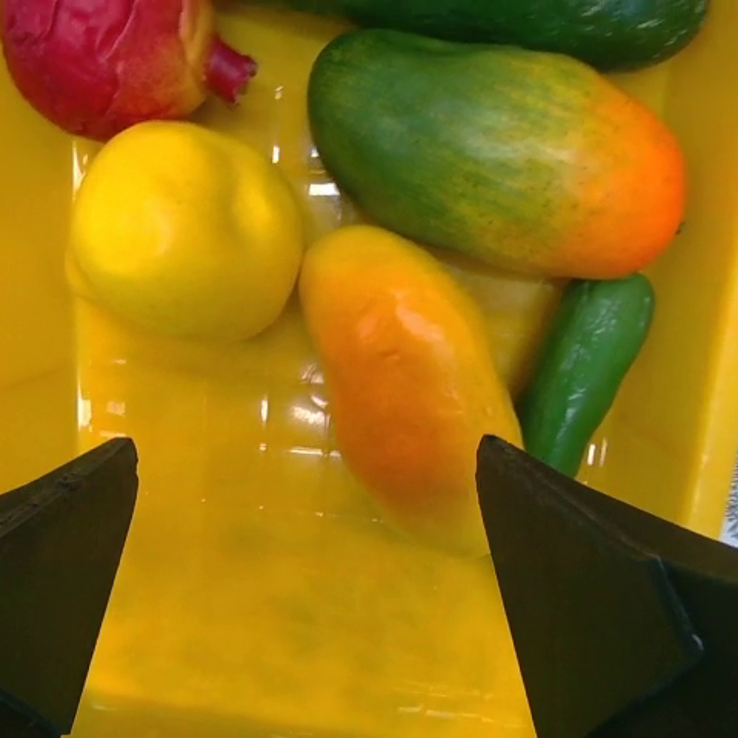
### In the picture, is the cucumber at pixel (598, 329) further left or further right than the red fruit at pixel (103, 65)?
Right.

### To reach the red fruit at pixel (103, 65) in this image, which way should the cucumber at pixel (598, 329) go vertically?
Up.

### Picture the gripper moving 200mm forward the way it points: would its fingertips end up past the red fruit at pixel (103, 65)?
Yes.

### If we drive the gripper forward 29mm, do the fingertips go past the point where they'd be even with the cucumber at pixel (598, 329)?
No.

